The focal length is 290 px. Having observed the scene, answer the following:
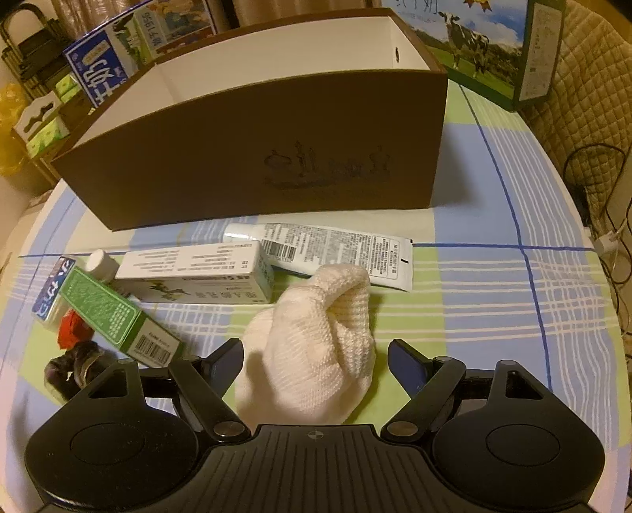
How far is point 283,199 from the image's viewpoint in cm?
23.1

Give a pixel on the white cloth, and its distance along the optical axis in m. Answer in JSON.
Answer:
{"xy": [312, 347], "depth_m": 0.120}

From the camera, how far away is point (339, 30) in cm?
27.8

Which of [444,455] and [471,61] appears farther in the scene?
[471,61]

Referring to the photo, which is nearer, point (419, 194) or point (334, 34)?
point (419, 194)

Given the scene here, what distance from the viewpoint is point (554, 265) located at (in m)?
0.181

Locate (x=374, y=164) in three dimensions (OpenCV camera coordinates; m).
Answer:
(0.041, -0.075, 0.193)

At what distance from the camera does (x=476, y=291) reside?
18.6cm

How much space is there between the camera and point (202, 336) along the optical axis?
7.98 inches

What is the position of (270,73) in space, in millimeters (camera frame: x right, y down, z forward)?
(-63, -279, 342)

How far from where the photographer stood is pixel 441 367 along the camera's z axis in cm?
8.9

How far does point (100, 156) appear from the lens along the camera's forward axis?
7.28 inches

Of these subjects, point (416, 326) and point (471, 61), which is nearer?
point (416, 326)

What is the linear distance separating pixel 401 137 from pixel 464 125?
18.2 cm

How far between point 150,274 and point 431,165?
0.715 feet

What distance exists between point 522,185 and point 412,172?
0.134 metres

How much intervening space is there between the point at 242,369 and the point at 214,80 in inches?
16.04

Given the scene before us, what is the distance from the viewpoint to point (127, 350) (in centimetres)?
14.9
